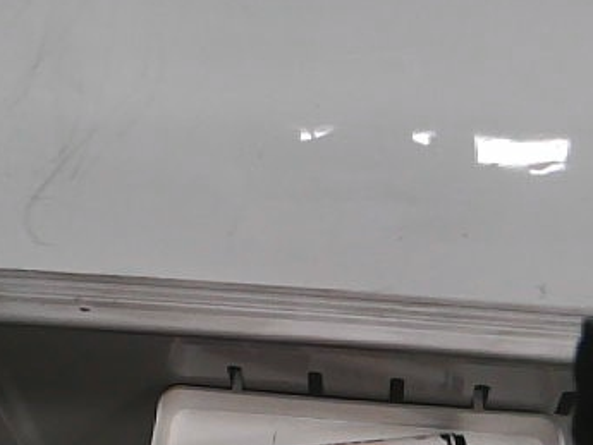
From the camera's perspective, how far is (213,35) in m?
0.284

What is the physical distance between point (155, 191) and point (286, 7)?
0.259 feet

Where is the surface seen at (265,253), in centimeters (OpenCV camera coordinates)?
(-1.1, 1.1, 29.6)

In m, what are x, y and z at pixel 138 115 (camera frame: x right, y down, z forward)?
(-0.056, -0.037, 0.292)

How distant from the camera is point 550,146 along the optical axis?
279mm

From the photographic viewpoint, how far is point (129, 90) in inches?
11.43

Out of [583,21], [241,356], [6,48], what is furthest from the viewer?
[241,356]

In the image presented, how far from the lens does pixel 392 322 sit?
29.3 cm

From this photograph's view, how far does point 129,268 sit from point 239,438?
158 millimetres

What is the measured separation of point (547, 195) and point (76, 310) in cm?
16.8

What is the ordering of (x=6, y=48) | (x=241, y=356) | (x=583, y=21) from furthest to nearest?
1. (x=241, y=356)
2. (x=6, y=48)
3. (x=583, y=21)

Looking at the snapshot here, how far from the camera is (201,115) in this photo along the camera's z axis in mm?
289

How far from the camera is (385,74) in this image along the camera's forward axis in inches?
11.03

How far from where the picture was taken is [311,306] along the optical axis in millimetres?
295

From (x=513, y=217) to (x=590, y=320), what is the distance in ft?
0.139

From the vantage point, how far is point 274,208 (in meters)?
0.292

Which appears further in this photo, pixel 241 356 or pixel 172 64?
pixel 241 356

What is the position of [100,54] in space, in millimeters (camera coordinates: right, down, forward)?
(-69, -59, 289)

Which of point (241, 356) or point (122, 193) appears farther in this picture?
point (241, 356)

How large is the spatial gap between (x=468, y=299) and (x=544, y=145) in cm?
5.8

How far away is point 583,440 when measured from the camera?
11.8 cm

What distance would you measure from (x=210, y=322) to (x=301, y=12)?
0.368 ft

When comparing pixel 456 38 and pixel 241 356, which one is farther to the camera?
pixel 241 356
